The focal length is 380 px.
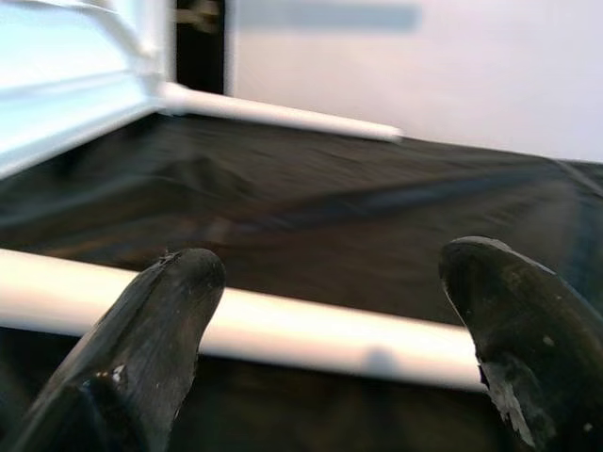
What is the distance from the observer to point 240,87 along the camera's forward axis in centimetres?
78.2

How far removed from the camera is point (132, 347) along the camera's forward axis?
0.197 ft

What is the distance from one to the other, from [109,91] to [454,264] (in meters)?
0.466

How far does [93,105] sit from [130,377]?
43.2 cm

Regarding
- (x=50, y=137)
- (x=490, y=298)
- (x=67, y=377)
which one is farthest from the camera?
(x=50, y=137)

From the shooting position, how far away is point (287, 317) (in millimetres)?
170

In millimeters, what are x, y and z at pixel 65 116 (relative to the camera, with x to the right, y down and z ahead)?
(-230, -99, 362)

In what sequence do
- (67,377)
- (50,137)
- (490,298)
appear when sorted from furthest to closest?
(50,137) → (490,298) → (67,377)

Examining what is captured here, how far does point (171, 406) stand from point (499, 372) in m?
0.065

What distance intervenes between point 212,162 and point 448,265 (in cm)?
36.6

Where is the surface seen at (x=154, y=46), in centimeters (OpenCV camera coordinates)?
(-21.7, -25.0, 54.7)

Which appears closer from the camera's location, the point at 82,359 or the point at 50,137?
the point at 82,359

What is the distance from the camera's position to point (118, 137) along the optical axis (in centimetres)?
45.5

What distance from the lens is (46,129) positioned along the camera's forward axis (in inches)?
13.23

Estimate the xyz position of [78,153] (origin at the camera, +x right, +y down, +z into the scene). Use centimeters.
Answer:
(-23.6, -6.9, 39.5)

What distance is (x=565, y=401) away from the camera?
6.1 cm

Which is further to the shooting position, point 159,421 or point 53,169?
point 53,169

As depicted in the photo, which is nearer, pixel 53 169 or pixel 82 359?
pixel 82 359

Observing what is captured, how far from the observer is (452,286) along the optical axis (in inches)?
3.76

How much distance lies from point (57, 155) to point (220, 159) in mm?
162

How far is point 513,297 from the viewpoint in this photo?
71 mm

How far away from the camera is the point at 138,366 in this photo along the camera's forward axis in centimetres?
6.0

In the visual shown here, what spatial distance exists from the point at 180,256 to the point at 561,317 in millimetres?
74
